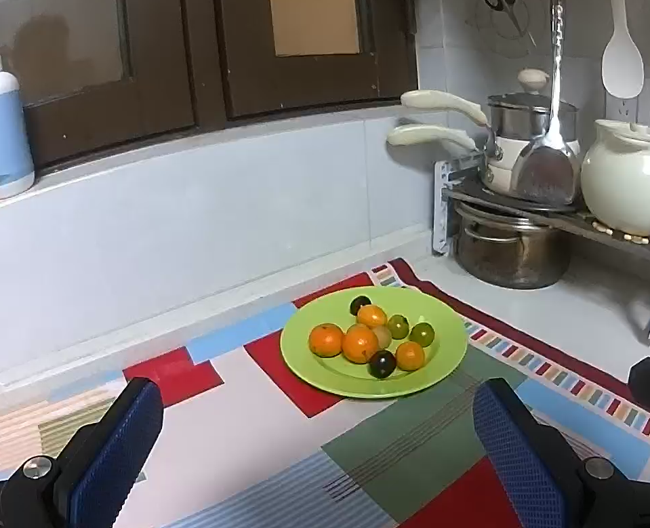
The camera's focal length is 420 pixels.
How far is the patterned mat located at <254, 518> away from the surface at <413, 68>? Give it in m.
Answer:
It comes to 0.700 metres.
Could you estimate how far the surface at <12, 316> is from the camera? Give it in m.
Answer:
0.369 metres or so.
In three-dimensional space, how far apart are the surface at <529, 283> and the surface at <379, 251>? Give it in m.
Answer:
0.236 metres
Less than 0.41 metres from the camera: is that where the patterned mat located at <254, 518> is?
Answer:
yes
